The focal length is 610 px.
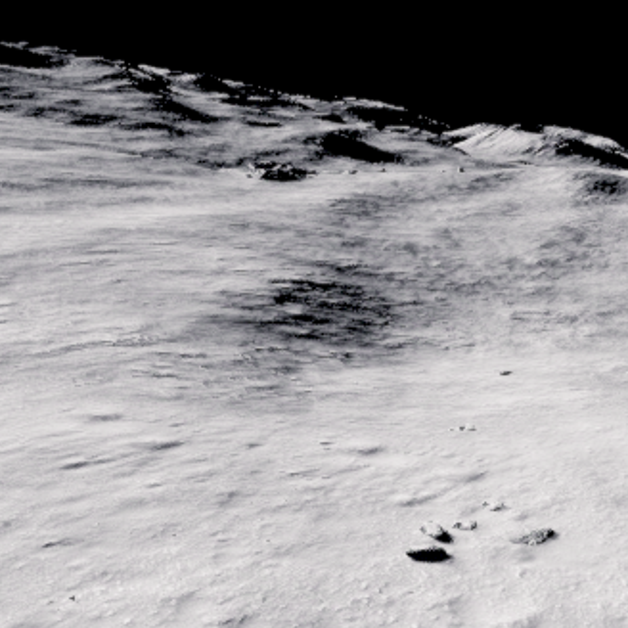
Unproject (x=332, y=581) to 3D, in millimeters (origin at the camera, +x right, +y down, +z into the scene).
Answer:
(298, 4391, 9463)

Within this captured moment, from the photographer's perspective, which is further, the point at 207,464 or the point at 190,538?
the point at 207,464

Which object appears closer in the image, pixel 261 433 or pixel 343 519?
pixel 343 519

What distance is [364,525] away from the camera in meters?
11.6

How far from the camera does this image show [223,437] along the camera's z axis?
17.0 metres

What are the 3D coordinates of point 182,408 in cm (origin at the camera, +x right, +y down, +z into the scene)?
(-411, 313, 1962)

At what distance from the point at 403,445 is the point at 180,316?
17.4 metres

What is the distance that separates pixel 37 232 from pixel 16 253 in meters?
13.4

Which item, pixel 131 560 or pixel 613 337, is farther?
pixel 613 337

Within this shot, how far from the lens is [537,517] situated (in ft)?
38.4

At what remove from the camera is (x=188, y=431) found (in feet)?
57.0

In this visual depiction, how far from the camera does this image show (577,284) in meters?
61.9

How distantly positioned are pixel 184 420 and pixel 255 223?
5580cm

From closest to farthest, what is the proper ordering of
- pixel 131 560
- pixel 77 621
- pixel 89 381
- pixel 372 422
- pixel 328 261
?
pixel 77 621
pixel 131 560
pixel 372 422
pixel 89 381
pixel 328 261

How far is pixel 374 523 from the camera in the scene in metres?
11.7

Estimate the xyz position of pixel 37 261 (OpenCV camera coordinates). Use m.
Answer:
(-18.06, -3.02, 43.29)

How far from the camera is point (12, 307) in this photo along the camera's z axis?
1301 inches

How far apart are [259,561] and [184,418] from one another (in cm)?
909

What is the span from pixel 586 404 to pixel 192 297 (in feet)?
73.2

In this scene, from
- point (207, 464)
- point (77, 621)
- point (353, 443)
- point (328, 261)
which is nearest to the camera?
point (77, 621)

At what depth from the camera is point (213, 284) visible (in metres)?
39.9

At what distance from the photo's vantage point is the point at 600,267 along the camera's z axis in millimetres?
68500

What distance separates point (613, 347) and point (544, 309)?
46.4 ft
